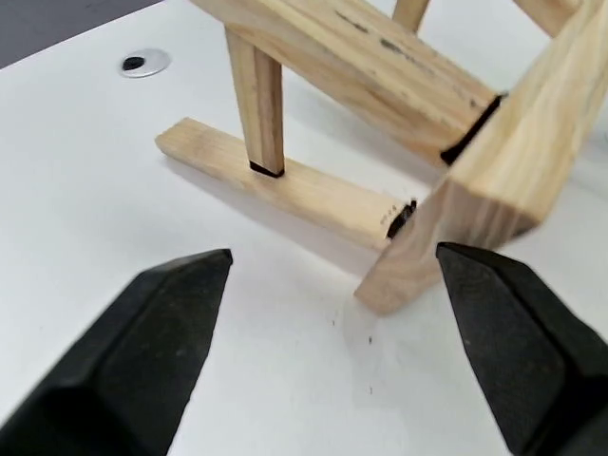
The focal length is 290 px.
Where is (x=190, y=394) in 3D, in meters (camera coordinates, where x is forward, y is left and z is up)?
(0.074, 0.032, -0.039)

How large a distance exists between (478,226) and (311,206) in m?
0.138

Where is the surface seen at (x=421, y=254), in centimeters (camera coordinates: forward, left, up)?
(10.9, -4.0, -0.4)

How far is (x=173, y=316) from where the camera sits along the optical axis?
0.066 metres

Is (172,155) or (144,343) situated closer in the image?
(144,343)

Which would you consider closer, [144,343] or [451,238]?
[144,343]

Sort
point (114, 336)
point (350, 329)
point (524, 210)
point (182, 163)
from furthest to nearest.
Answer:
point (182, 163) > point (350, 329) > point (524, 210) > point (114, 336)

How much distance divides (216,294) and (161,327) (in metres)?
0.029

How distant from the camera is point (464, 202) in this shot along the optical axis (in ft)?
0.279

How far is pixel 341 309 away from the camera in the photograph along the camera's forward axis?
193 mm

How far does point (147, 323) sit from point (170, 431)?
2.8cm

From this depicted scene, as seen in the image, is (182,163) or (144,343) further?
(182,163)

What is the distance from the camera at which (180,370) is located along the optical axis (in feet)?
0.227

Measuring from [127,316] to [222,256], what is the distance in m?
0.041

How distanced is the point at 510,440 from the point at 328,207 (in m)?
0.166

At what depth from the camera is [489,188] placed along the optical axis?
7.9 cm

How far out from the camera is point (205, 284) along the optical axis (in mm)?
83

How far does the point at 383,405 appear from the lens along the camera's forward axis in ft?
0.550

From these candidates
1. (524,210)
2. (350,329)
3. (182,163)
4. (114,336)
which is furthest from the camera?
(182,163)

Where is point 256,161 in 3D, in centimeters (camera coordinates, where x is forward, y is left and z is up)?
(21.6, 4.3, 6.2)

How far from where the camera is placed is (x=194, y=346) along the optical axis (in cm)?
7.6

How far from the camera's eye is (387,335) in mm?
186

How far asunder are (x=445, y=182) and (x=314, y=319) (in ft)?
0.424
